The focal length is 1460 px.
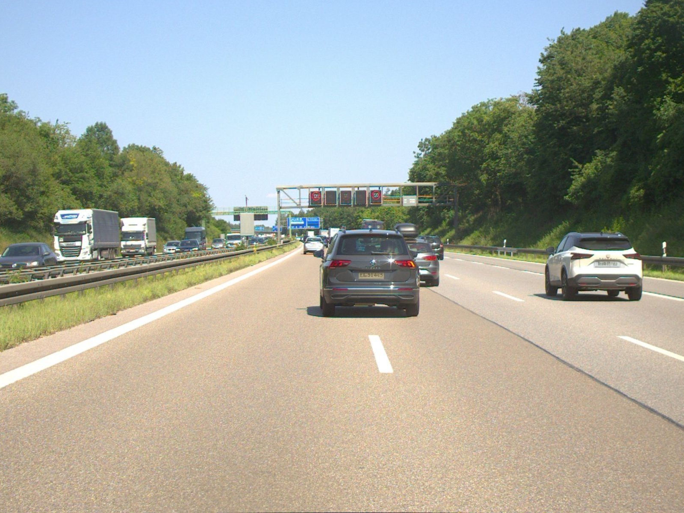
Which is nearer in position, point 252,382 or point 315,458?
point 315,458

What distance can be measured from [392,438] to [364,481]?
1919 millimetres

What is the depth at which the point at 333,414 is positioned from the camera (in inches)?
487

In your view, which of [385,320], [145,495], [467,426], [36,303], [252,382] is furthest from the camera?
[385,320]

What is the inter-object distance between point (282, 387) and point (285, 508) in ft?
20.7

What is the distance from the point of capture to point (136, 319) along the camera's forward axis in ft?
84.0

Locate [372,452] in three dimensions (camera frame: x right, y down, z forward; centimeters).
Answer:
(22, 135, 1022)

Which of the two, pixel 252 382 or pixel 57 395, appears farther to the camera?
pixel 252 382

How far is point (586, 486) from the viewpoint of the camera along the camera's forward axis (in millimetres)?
8814

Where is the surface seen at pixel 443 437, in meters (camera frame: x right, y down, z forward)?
(0.77, 1.36, 11.08)

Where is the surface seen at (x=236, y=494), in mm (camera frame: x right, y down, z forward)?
(-620, 1388, 8612)

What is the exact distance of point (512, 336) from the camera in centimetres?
2177

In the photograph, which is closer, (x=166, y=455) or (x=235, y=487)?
(x=235, y=487)

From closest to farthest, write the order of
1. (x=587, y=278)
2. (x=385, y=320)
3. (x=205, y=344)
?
(x=205, y=344)
(x=385, y=320)
(x=587, y=278)

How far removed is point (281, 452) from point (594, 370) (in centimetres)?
721

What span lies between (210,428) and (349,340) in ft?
31.4

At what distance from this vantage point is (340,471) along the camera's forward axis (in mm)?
9423

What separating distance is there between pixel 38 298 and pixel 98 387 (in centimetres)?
901

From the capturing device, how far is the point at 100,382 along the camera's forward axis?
14775 millimetres

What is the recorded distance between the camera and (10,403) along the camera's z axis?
12.9 metres

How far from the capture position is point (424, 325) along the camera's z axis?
2405 centimetres

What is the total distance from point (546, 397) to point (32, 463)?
5.70m

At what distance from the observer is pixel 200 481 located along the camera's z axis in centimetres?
895
